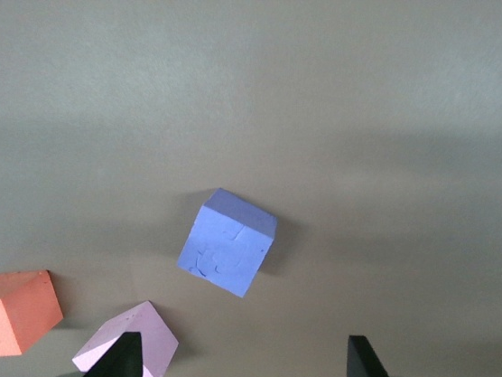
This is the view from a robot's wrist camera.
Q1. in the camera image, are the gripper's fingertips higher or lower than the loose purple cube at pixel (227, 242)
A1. The gripper's fingertips are lower in the camera image.

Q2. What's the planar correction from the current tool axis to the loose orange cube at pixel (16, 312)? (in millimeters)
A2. Move 223 mm to the left and 36 mm down.

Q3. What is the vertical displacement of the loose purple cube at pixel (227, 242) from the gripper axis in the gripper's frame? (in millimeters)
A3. Shift 35 mm up to line up.

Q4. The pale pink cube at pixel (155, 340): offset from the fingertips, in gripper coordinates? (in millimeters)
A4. The fingertips will meet the pale pink cube at pixel (155, 340) after a gripper-frame move of 101 mm to the left, 73 mm down and 177 mm forward.

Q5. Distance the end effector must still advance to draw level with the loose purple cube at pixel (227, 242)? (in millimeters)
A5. Roughly 117 mm ahead of the tips.

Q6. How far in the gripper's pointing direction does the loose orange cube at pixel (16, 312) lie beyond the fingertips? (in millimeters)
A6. 155 mm more.

